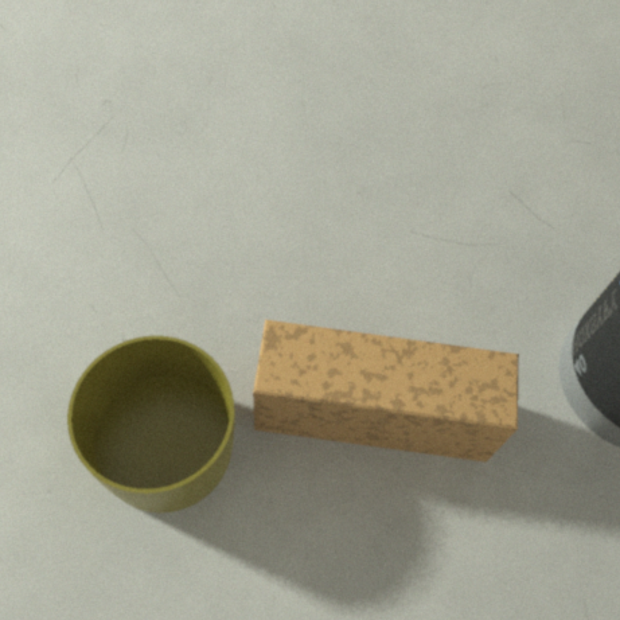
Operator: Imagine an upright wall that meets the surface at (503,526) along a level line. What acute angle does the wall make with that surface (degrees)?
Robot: Roughly 90°
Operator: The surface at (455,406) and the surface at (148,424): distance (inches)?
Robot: Roughly 4.3 inches
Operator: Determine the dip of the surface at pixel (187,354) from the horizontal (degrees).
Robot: Roughly 88°
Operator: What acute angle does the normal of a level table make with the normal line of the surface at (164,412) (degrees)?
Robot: Roughly 0°
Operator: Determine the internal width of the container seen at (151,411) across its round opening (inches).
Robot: Roughly 2.0 inches
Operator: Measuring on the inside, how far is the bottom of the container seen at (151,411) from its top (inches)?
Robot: Roughly 1.2 inches
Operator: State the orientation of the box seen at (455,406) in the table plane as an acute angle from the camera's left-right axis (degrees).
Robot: Roughly 7°
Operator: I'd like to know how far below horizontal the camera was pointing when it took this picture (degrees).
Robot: Roughly 64°
